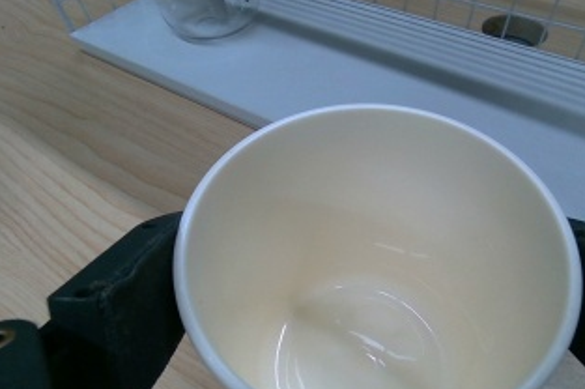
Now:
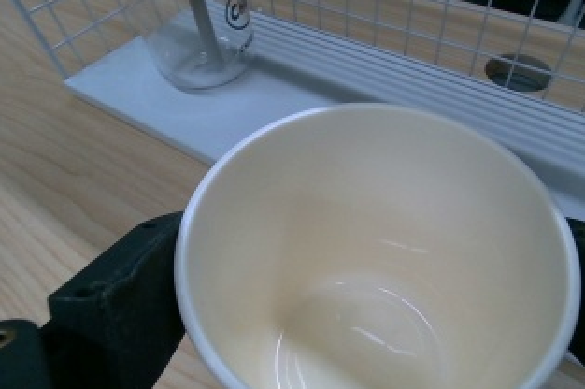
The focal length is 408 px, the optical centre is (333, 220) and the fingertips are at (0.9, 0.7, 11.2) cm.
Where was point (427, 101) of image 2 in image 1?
[427, 50]
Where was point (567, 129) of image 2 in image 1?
[561, 74]
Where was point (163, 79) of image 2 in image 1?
[169, 29]
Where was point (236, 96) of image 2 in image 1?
[241, 46]
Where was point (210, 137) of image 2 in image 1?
[214, 82]
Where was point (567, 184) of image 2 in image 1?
[561, 120]
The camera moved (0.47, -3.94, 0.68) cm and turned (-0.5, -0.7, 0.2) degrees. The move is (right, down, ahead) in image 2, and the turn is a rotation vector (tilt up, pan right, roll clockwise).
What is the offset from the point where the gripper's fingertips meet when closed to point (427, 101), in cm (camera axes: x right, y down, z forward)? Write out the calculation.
Match in image 1: (427, 50)
Lens distortion: small
With the camera's turn undone = (427, 50) rotated by (0.5, 0.7, -0.2) degrees = (432, 45)
Shift in y = 45 − 101 = -56 px
Pixels from centre = 45 − 220 = -175 px
Depth = (focal length × move down − pixels from centre × move ahead) / shift = (408 × (-3.94) − (-175) × 0.68) / (-56) = (-1607.52 − (-119)) / (-56) = -1488.52 / (-56) = 26.6 cm
Right of the camera = (x − centre x) × depth / focal length = (427 − 333) × 26.6 / 408 = 6.1 cm
Down from the camera = (y − centre y) × depth / focal length = (101 − 220) × 26.6 / 408 = -7.8 cm
Offset = (right, down, depth) − fingertips = (6.1, -7.8, 26.6) − (0.9, 0.7, 11.2) = (5.2, -8.5, 15.4) cm
Between the fingers? no
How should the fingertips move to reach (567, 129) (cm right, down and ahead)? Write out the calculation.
Match in image 1: (561, 74)
Lens distortion: small
With the camera's turn undone = (561, 74) rotated by (0.5, 0.7, -0.2) degrees = (568, 68)
Shift in y = 68 − 129 = -61 px
Pixels from centre = 68 − 220 = -152 px
Depth = (focal length × move down − pixels from centre × move ahead) / shift = (408 × (-3.94) − (-152) × 0.68) / (-61) = (-1607.52 − (-103.36)) / (-61) = -1504.16 / (-61) = 24.7 cm
Right of the camera = (x − centre x) × depth / focal length = (567 − 333) × 24.7 / 408 = 14.2 cm
Down from the camera = (y − centre y) × depth / focal length = (129 − 220) × 24.7 / 408 = -5.5 cm
Offset = (right, down, depth) − fingertips = (14.2, -5.5, 24.7) − (0.9, 0.7, 11.2) = (13.3, -6.2, 13.5) cm
Between the fingers? no
